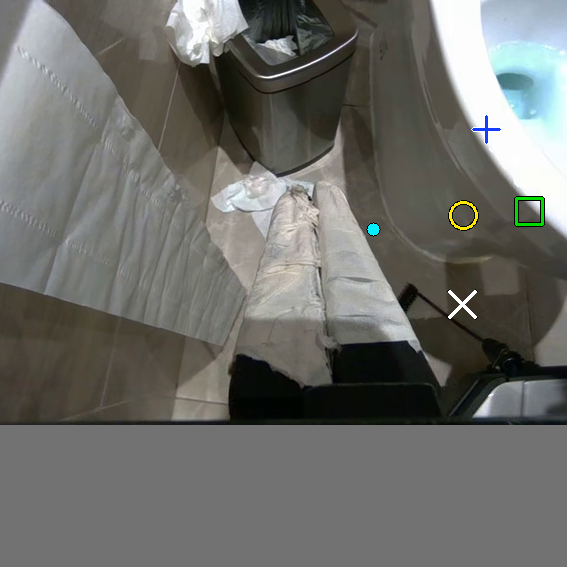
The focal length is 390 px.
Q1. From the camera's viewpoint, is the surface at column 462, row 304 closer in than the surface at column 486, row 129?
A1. no

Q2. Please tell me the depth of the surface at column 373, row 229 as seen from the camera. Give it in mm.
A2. ~787 mm

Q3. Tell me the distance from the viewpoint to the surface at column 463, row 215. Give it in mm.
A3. ~602 mm

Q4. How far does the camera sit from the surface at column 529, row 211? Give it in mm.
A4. ~326 mm

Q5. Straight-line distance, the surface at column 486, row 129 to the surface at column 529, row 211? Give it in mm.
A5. ~80 mm

